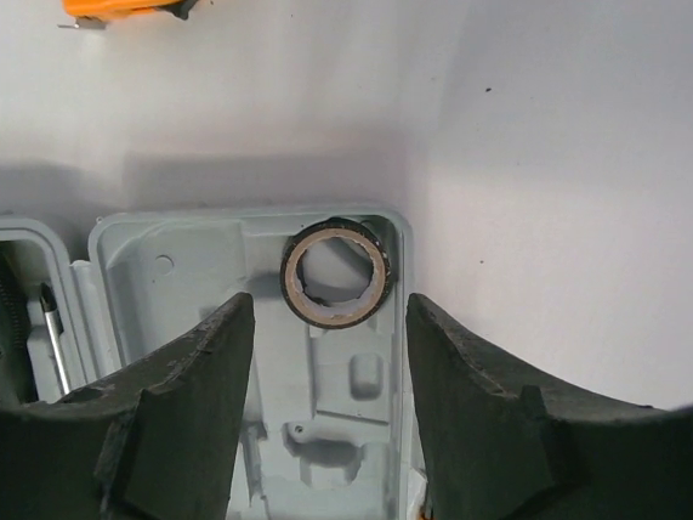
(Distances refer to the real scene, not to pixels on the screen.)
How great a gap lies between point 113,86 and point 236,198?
0.203 ft

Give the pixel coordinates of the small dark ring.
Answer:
(334, 275)

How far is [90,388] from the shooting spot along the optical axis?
0.253 ft

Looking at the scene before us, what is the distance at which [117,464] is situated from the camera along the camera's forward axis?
0.05 meters

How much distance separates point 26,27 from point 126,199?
0.07m

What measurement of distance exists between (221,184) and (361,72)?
0.230ft

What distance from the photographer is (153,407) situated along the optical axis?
0.217 feet

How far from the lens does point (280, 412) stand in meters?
0.21

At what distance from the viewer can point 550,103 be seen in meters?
0.18

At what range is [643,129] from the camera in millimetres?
189

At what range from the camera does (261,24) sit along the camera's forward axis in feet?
0.56

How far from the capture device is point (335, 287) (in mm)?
197

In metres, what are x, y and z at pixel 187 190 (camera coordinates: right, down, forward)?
(-0.065, -0.028, 0.190)

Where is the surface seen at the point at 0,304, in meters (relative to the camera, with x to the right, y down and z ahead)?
(-0.136, 0.017, 0.181)

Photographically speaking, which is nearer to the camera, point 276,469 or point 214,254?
point 214,254

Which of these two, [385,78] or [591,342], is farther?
[591,342]

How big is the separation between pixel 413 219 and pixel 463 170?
2.8cm

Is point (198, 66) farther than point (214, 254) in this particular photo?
No
